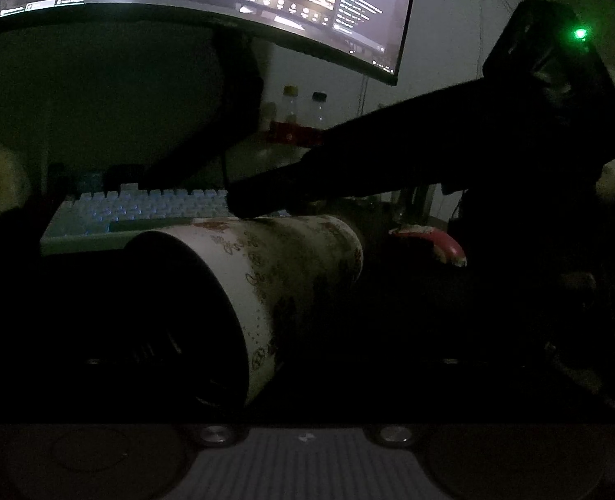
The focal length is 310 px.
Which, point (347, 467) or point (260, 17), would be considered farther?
point (260, 17)

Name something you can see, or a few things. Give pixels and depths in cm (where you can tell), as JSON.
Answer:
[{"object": "curved monitor", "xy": [226, 11], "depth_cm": 25.5}, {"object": "white container", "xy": [292, 270]}, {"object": "backlit pale keyboard", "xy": [144, 216], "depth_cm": 28.9}]

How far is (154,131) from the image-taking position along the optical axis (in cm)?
47.5

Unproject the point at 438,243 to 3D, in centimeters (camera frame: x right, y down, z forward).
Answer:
(17.1, -1.0, 37.2)

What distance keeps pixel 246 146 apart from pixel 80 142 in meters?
0.336

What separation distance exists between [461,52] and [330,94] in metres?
0.609

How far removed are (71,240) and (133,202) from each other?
0.107m

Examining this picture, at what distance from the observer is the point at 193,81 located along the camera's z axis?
0.473m

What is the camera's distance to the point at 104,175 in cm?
37.3

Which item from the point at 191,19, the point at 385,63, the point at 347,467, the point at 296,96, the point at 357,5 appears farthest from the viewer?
the point at 296,96

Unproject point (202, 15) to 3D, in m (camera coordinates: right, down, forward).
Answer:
(-0.114, -0.261, 0.244)

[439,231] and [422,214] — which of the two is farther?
[422,214]

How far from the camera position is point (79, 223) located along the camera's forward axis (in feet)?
0.820

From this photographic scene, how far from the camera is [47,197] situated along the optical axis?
306mm

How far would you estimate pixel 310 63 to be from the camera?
0.581 metres

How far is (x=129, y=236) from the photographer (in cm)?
26.1

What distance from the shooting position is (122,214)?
0.933 ft

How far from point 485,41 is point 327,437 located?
1.365 m
